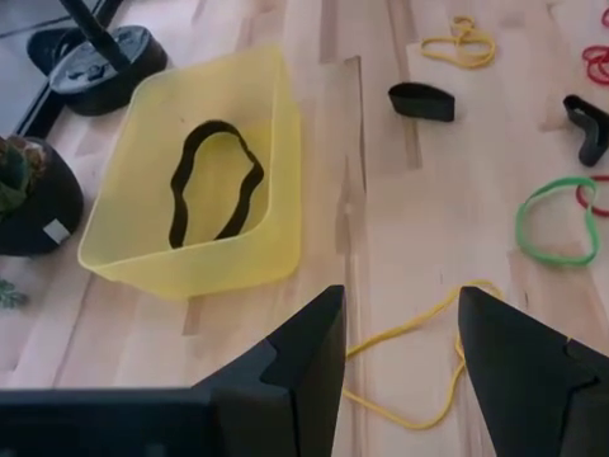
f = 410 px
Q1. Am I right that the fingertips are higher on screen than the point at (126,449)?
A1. yes

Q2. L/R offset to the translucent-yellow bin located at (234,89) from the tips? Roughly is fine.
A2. 13 centimeters left

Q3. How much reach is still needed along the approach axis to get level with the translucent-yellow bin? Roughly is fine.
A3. around 28 centimeters

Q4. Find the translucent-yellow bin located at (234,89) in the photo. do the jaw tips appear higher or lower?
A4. lower

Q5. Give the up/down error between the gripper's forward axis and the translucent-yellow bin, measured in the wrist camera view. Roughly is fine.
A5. 5 centimeters up

